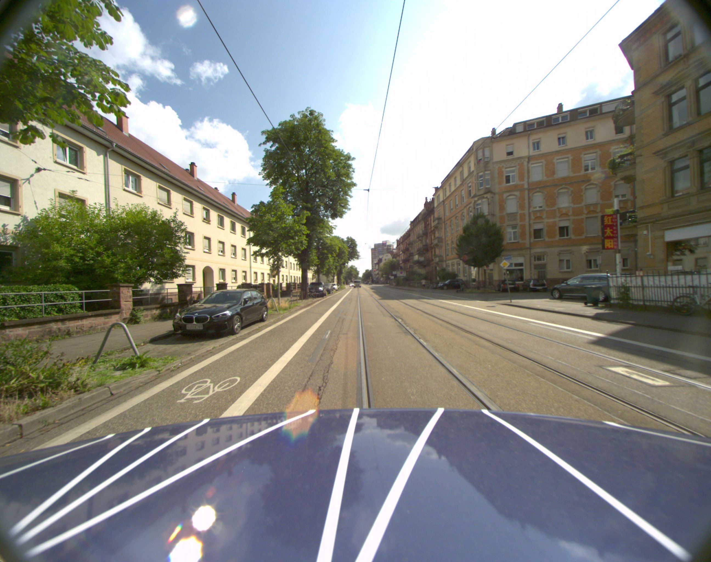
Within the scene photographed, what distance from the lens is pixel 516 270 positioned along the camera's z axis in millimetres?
32694

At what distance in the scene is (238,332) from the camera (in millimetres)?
8300

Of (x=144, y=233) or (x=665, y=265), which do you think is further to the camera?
(x=665, y=265)

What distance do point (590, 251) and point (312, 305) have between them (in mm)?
33212

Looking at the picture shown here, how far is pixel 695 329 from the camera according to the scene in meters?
7.00

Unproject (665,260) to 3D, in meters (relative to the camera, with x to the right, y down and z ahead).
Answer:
(17.04, -1.28, 13.77)

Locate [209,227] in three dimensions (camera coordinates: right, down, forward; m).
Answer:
(-14.99, -5.69, 25.44)

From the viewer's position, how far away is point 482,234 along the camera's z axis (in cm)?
2782

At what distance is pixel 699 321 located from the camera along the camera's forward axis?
7925 mm

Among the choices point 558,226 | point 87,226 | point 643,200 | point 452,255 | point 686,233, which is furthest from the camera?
point 452,255

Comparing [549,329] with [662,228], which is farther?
[662,228]

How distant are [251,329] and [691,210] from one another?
21.8 metres

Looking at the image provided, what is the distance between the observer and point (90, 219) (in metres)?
11.5

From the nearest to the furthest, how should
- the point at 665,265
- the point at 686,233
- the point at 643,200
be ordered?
the point at 686,233
the point at 665,265
the point at 643,200

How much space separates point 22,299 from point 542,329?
14905mm

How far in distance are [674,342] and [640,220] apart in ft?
45.1

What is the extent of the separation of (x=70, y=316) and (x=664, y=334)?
704 inches

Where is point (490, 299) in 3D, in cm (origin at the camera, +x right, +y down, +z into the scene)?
(1061, 125, 1990)

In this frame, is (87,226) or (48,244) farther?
(87,226)

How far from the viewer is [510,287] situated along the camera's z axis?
89.2ft

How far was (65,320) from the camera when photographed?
7.58 m

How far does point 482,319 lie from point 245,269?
30492 mm

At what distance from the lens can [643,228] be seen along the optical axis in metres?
14.7
